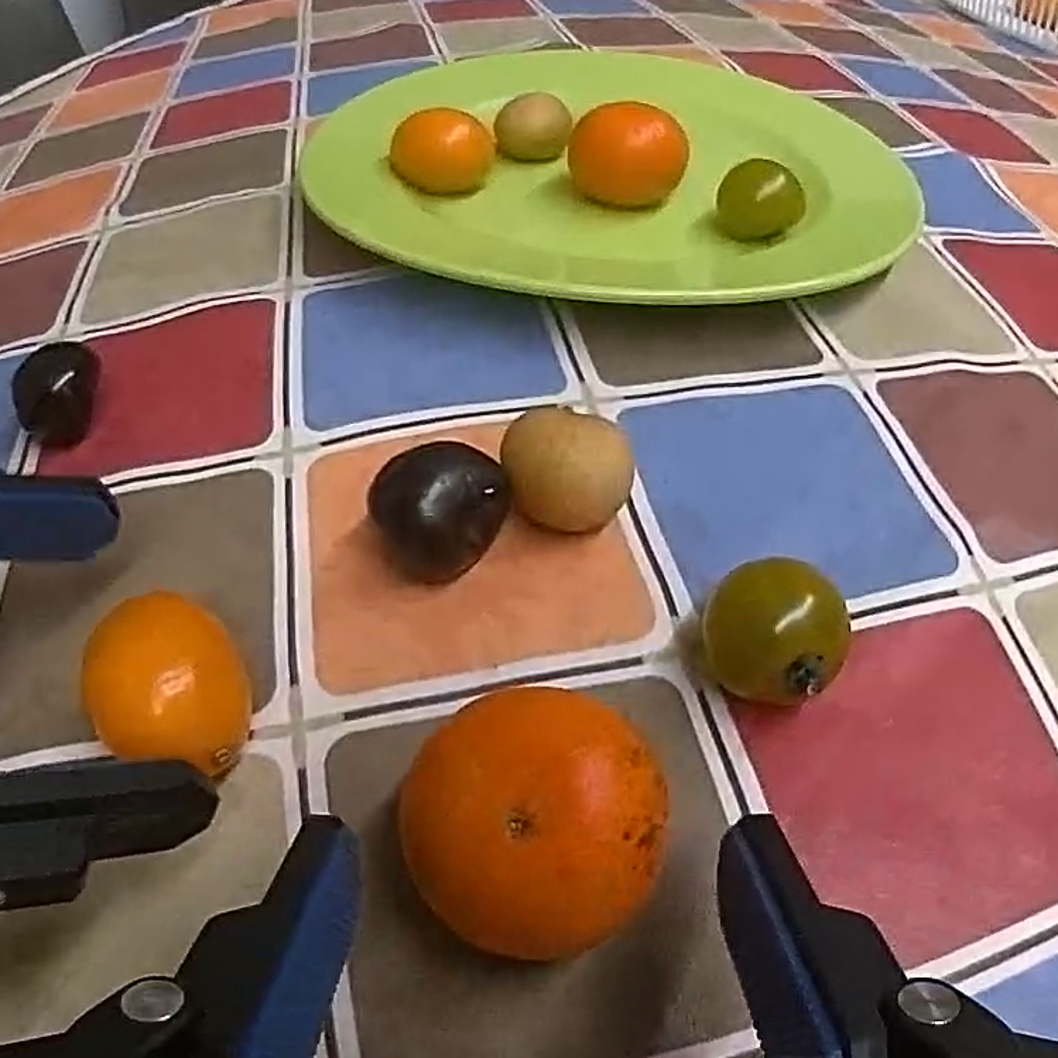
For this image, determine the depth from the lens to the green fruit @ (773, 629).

14.9 cm

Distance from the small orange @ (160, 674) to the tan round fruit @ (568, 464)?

8.8 cm

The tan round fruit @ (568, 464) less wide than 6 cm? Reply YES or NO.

YES

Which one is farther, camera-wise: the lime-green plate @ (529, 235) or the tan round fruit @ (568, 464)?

The lime-green plate

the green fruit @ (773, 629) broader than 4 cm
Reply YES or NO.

NO

